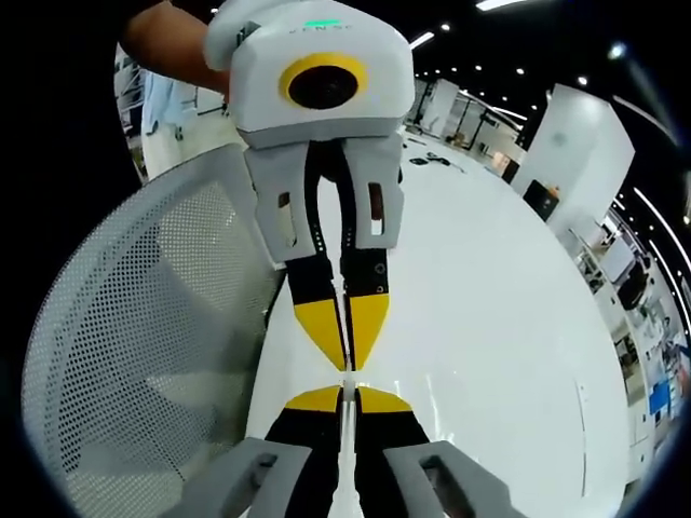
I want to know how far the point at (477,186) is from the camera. 83.4 centimetres
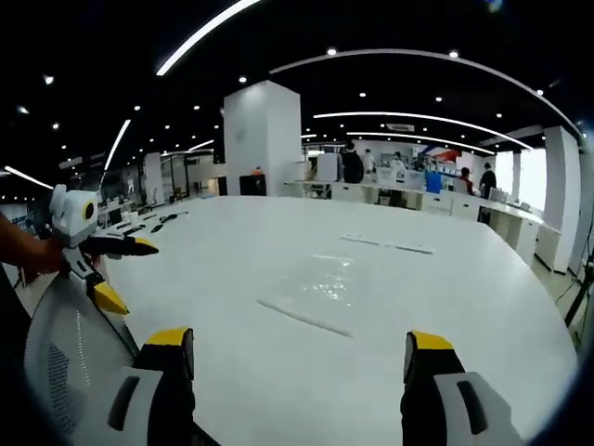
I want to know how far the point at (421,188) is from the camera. 218.3 centimetres
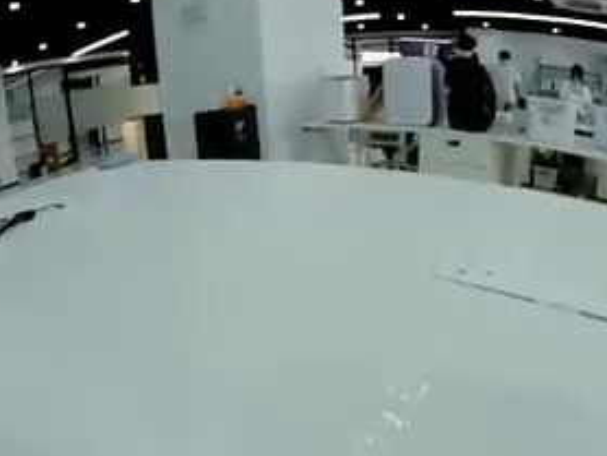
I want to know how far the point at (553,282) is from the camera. 53.6 centimetres
